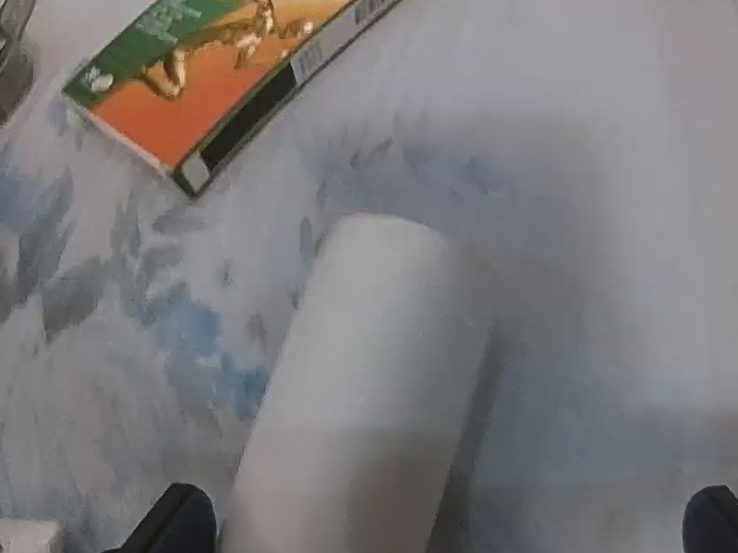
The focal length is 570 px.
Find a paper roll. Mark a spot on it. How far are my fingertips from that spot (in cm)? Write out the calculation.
Where the fingertips would meet: pixel (454, 479), depth ~ 12.9 cm
Paper roll: pixel (360, 419), depth ~ 11.0 cm
Forward = object depth - fingertip depth = 11.0 - 12.9 = -1.9 cm
Right of the fingertips ~ -1.8 cm
Down from the fingertips ~ -1.8 cm
Straight-line distance = sqrt(forward**2 + right**2 + down**2) = sqrt((-1.9)**2 + (-1.8)**2 + (-1.8)**2) = 3.2 cm
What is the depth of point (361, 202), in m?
0.165
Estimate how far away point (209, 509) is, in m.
0.105
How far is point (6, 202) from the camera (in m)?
0.173
